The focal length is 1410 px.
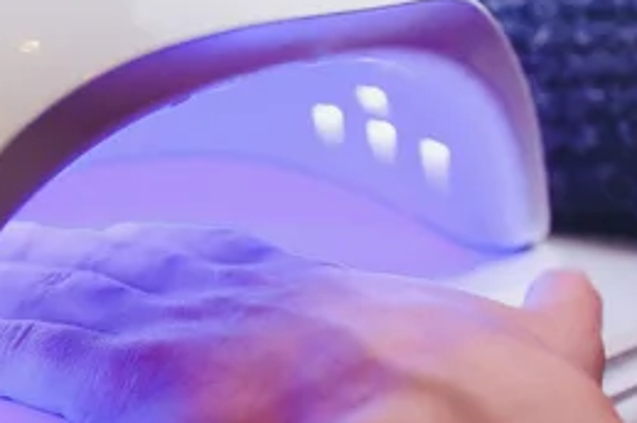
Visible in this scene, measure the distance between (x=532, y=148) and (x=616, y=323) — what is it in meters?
0.06

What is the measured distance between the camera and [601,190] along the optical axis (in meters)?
0.48

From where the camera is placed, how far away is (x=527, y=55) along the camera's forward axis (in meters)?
0.49

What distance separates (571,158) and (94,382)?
8.2 inches

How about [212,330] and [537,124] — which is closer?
[212,330]

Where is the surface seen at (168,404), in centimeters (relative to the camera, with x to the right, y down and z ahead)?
(-3, 4, 33)

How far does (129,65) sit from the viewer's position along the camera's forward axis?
304mm

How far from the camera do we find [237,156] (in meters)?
0.48

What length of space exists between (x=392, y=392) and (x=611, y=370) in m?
0.11

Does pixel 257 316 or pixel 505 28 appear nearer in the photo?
pixel 257 316

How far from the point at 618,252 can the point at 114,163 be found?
0.17 meters

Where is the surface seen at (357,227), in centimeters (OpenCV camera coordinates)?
(1, 1, 46)

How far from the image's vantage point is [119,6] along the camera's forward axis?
31 cm

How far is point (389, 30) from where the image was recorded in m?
0.36

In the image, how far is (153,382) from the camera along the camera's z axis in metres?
0.33

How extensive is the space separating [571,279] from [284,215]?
4.2 inches

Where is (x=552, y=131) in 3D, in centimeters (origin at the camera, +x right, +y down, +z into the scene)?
(8, -3, 49)

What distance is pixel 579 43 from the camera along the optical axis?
0.48 metres

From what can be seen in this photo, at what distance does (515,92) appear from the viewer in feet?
1.36

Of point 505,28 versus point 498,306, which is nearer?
point 498,306

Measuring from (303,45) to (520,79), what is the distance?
10cm
